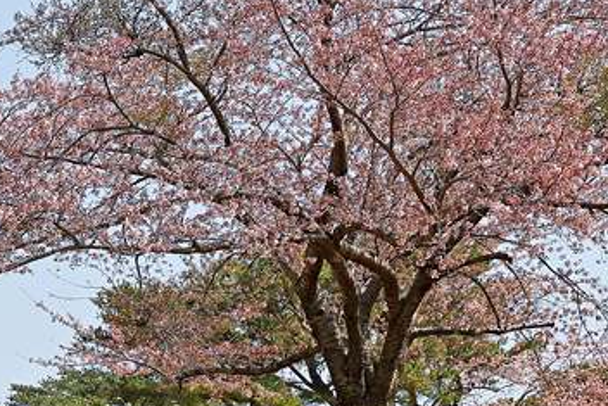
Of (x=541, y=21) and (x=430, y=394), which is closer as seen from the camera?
(x=541, y=21)

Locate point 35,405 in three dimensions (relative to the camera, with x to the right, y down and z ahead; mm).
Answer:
(-7634, 5772, 30065)

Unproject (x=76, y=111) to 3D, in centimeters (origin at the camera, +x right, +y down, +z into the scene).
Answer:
(-297, -120, 1382)

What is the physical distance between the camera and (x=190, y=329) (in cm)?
1567

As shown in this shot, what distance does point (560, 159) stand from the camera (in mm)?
11879

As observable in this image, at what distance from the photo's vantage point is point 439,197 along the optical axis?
489 inches

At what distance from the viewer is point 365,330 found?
1563 centimetres

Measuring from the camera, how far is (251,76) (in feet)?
47.5

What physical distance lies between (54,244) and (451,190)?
4942mm

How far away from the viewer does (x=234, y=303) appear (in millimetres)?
17675

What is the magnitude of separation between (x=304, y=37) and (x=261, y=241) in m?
2.51

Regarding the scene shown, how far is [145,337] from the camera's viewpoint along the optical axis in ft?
53.9

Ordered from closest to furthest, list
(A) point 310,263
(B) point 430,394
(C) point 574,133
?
(C) point 574,133
(A) point 310,263
(B) point 430,394

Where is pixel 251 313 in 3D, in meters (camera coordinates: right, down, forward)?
(-0.82, 1.70, 16.57)

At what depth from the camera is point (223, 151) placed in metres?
13.1

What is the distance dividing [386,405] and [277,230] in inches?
141

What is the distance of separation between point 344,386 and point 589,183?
14.0 feet

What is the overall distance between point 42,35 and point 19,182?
7.04 feet

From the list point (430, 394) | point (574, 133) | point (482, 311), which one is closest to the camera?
point (574, 133)

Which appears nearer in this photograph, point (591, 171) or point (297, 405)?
point (591, 171)

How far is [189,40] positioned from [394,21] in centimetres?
278

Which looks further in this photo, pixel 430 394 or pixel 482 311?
pixel 430 394

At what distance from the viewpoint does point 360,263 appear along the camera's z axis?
1358 cm
